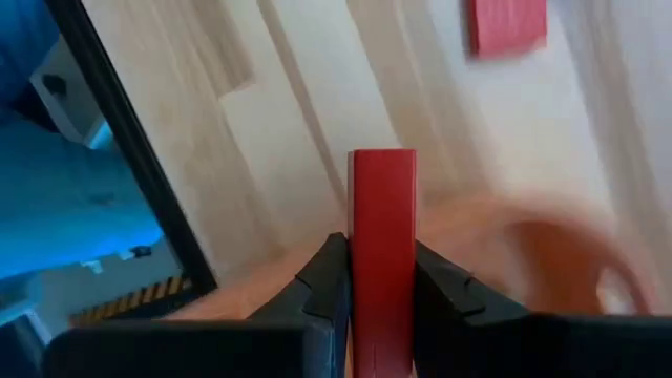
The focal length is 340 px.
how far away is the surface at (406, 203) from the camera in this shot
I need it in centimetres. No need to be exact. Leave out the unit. 8
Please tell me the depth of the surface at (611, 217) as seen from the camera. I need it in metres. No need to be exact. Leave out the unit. 0.17
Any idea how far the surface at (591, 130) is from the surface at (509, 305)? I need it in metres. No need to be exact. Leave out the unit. 0.14
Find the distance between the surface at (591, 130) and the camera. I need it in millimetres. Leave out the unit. 164
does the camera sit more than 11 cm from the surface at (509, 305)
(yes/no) No
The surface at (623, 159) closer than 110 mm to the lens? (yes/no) No
